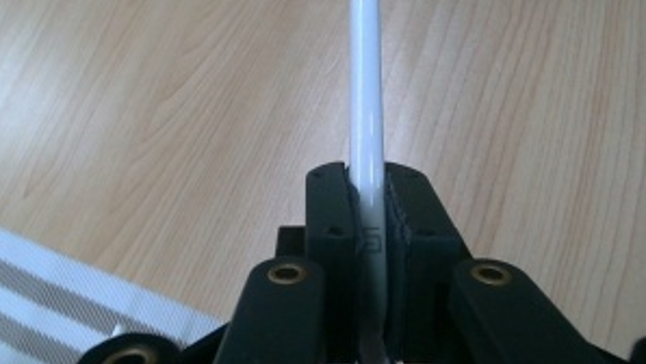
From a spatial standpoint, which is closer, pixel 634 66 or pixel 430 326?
pixel 430 326

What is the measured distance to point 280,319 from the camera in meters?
0.07

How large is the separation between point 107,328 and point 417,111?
0.17m

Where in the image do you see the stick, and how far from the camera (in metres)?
[367,113], 0.110 metres

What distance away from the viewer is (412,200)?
9.6cm

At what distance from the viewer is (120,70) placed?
0.27 meters

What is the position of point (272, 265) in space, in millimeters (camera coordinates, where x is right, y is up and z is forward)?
(-8, -14, 79)

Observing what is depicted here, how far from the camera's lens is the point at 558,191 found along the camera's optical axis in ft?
0.62

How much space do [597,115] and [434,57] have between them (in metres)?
0.07

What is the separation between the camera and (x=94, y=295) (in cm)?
22.1

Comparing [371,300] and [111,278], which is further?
[111,278]

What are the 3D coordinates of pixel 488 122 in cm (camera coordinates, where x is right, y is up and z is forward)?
(7.3, 2.6, 20.6)

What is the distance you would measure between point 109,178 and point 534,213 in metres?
0.20

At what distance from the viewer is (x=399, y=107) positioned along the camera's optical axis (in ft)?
0.72

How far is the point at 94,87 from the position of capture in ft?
0.87

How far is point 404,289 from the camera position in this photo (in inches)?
3.32

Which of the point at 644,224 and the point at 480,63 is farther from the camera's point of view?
the point at 480,63

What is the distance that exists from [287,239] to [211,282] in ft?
0.41
